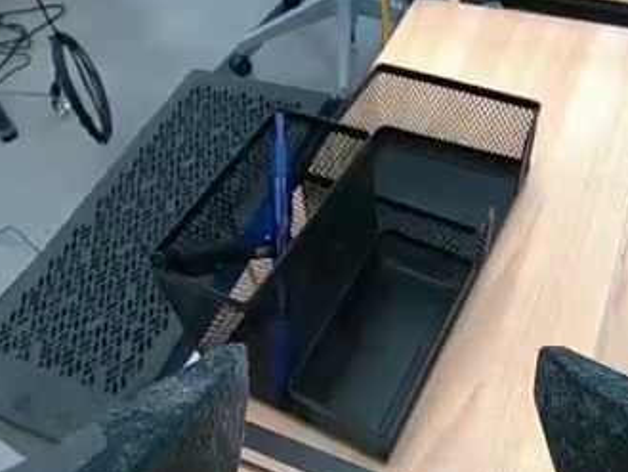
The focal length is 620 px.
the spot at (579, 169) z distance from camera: 38 cm.
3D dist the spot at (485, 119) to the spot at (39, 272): 62 cm.
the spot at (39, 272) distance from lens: 78 cm.
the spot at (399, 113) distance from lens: 39 cm.
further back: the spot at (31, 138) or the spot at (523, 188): The spot at (31, 138).
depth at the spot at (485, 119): 37 cm.
